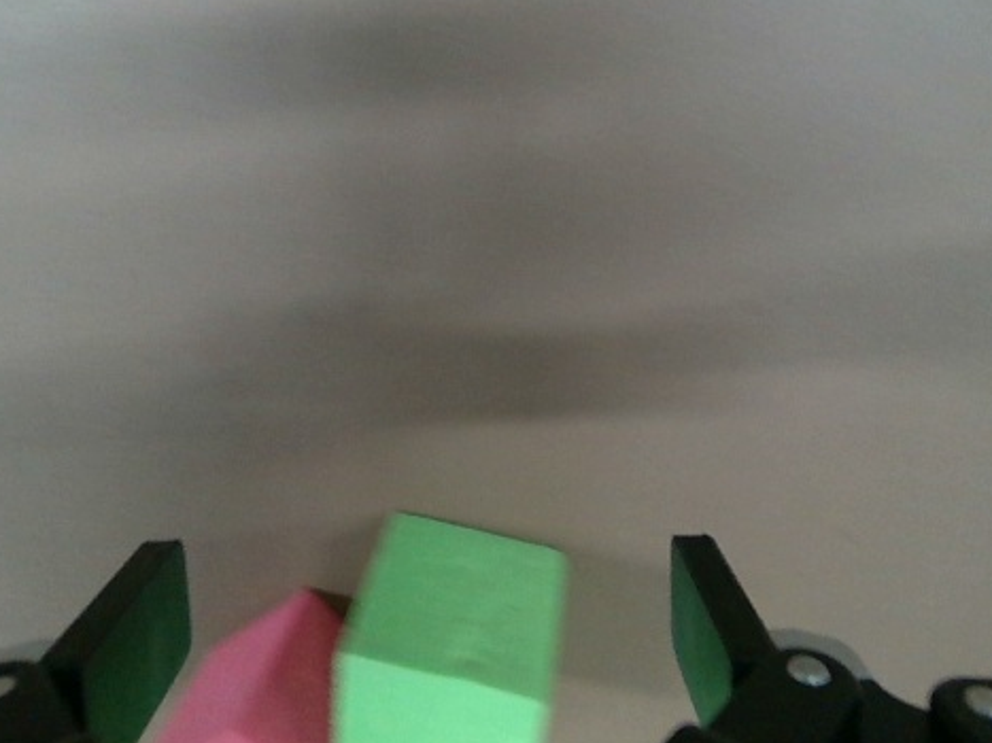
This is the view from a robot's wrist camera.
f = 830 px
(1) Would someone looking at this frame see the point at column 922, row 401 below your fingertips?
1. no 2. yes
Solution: 1. no
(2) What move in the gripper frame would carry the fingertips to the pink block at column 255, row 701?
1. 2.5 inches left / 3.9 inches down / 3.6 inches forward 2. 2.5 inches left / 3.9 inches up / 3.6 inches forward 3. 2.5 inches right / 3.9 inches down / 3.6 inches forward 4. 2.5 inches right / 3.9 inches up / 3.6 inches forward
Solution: 1. 2.5 inches left / 3.9 inches down / 3.6 inches forward
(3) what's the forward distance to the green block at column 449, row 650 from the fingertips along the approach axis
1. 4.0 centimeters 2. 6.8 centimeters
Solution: 2. 6.8 centimeters
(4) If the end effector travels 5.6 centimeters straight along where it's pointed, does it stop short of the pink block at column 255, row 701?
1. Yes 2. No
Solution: 1. Yes
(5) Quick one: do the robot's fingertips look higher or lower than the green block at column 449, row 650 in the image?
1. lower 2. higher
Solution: 2. higher
